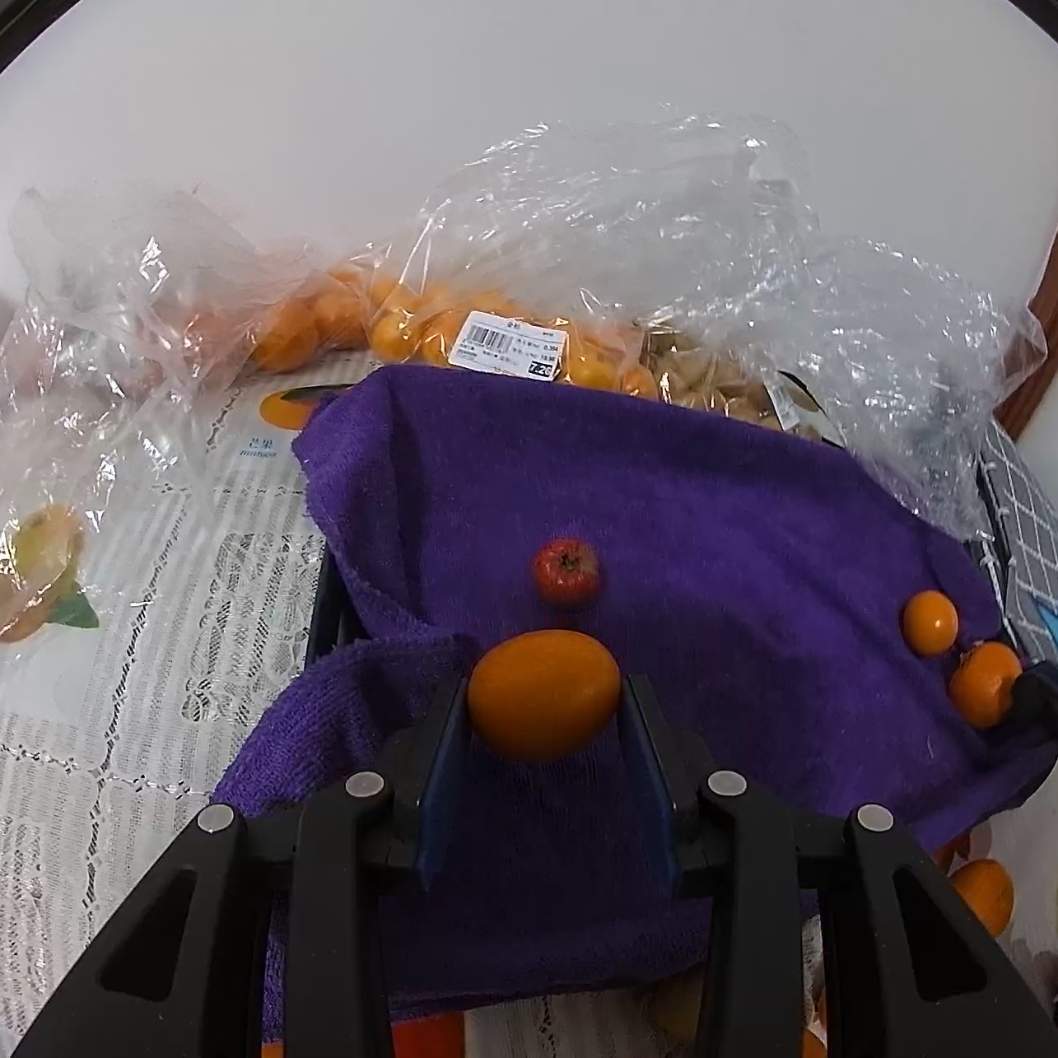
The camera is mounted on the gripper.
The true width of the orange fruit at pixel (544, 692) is 0.035 meters.
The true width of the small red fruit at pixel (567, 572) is 0.021 meters.
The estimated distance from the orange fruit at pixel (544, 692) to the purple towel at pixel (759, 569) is 0.147 meters.
